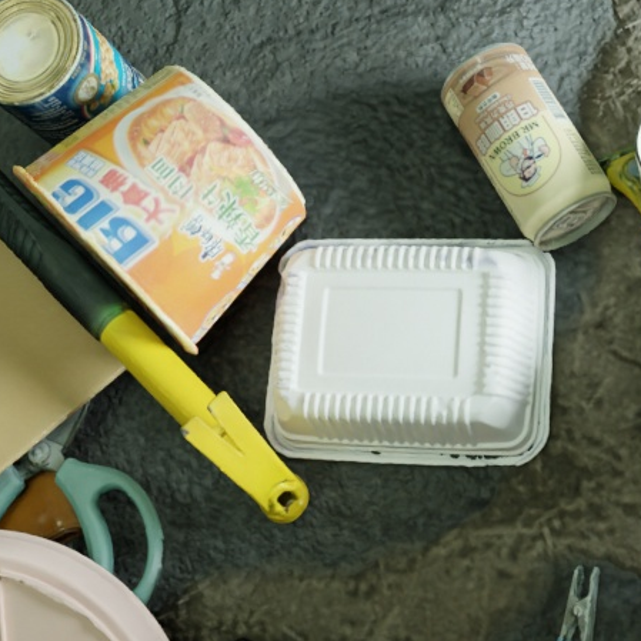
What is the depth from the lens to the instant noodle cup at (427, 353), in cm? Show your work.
Edges: (271, 350), (553, 350)
Actual span across the view ~ 16.5 cm
Span in the image = 553 - 271 = 282 px
Focal length ~ 1310 px
Distance = focal length * actual span / span in the image = 1310 * 16.5 / 282 = 76.6 cm
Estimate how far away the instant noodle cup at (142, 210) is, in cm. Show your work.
Edges: (16, 167), (197, 352)
Actual span across the view ~ 15.4 cm
Span in the image = sqrt((197 - 16)**2 + (352 - 167)**2) = 259 px
Distance = focal length * actual span / span in the image = 1310 * 15.4 / 259 = 77.9 cm
